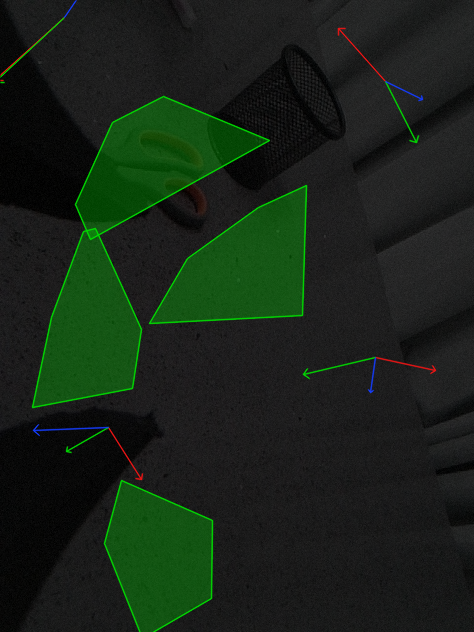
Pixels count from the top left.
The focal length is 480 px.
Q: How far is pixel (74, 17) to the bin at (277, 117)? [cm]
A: 17.3
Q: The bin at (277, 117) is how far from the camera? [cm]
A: 41.9
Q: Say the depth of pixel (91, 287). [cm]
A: 29.0
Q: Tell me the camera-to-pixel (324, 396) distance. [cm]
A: 44.4
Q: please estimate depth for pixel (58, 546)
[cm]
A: 7.4
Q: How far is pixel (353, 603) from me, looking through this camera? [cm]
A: 36.9
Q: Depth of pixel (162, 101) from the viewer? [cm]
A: 41.6
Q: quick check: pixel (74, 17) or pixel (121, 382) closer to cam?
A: pixel (121, 382)
